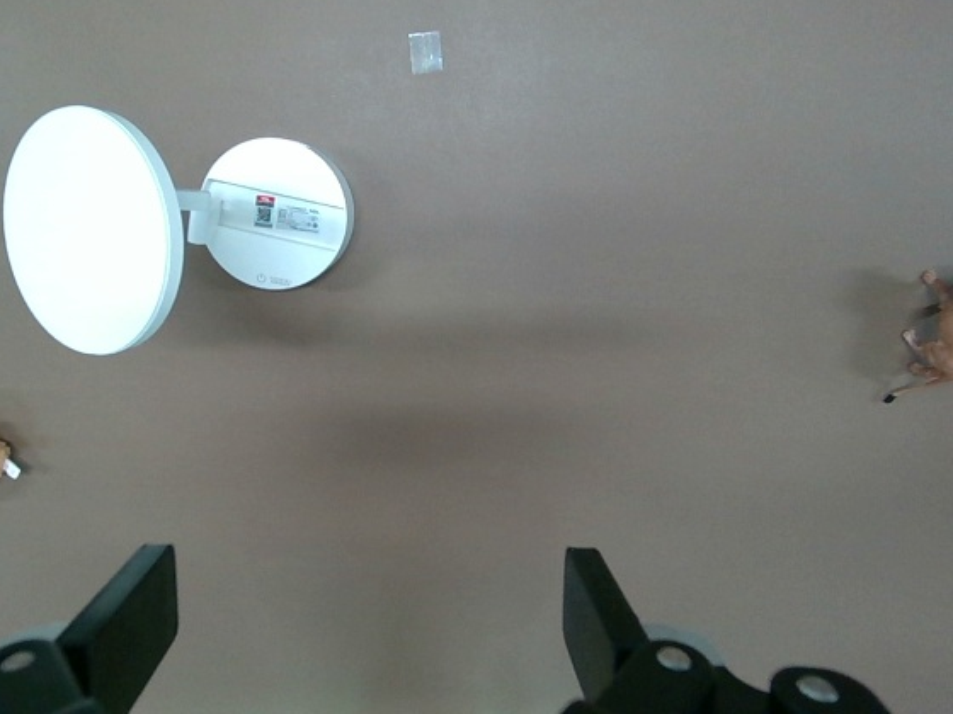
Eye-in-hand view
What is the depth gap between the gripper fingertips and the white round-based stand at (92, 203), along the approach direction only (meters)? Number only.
0.153
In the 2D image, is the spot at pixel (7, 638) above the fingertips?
no
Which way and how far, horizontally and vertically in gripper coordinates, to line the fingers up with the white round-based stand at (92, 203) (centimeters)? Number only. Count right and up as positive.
[-14.0, 10.1]
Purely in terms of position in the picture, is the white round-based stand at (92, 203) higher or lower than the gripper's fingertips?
higher
